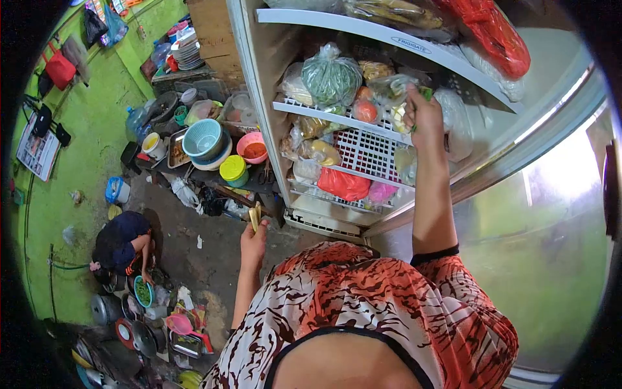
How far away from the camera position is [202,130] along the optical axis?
77.8 centimetres

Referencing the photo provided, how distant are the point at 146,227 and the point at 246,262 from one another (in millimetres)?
1554

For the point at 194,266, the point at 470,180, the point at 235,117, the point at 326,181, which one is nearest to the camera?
the point at 470,180

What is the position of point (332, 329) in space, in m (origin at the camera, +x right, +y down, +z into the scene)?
(0.019, 0.154, 0.181)

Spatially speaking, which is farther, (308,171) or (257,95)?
(308,171)

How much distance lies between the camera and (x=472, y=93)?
0.325 m

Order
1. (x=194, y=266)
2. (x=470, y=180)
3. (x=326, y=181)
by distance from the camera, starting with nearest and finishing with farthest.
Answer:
(x=470, y=180) → (x=326, y=181) → (x=194, y=266)

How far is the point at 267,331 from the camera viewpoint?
17.9 cm

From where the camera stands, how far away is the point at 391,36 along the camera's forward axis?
19.3 cm

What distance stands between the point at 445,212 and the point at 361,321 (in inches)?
9.87

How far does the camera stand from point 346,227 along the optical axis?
1.175m

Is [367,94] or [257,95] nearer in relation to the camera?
[257,95]

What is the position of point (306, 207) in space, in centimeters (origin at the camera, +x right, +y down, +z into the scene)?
(-5.5, 10.0, 116.1)

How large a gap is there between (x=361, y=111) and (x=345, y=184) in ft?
1.208

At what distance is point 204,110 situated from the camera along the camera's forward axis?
83.3 cm

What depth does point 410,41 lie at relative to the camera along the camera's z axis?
19.1 cm

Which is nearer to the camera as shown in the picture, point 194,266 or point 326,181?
point 326,181

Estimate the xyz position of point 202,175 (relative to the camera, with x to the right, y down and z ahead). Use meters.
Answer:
(-0.545, -0.072, 0.852)

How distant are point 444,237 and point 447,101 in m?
0.280

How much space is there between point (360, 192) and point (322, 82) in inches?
19.15

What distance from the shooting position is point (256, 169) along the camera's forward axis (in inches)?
34.91

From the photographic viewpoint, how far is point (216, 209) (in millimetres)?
1180

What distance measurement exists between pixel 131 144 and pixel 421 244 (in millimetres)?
2811
